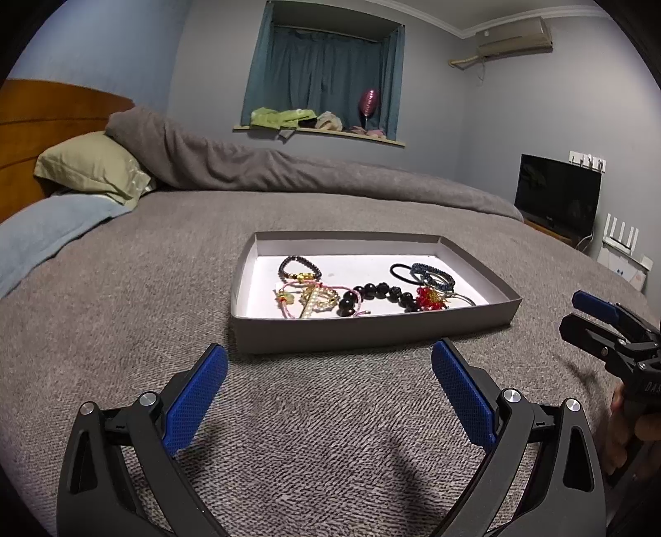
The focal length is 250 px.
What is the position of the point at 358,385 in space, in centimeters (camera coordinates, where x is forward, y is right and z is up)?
(16.3, 1.9, -7.7)

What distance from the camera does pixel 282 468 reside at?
3.98 inches

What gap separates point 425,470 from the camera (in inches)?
4.02

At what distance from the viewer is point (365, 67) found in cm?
225.7

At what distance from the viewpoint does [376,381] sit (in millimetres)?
168

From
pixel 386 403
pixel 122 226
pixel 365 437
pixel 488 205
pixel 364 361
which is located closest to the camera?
pixel 365 437

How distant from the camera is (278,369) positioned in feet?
0.561

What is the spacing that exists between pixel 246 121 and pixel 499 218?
6.717 ft

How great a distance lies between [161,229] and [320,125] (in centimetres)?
219.8

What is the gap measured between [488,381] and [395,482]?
0.077 metres

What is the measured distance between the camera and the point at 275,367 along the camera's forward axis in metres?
0.173

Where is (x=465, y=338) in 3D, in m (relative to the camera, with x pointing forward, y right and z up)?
(0.213, 0.128, -0.063)

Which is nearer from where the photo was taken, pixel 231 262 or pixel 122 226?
pixel 231 262

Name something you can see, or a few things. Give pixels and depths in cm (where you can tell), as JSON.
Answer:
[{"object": "small dark bead bracelet", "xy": [300, 267]}, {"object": "TV", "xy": [558, 194]}, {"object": "blue beaded ring", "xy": [434, 275]}, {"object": "large black bead bracelet", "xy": [380, 291]}, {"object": "black hair tie", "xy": [403, 273]}, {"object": "bed", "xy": [124, 331], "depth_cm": 17.0}]

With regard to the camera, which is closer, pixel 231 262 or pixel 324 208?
pixel 231 262

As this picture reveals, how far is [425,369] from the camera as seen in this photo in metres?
0.179

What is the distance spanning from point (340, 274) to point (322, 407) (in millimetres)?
191

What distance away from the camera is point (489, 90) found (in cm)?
164.8
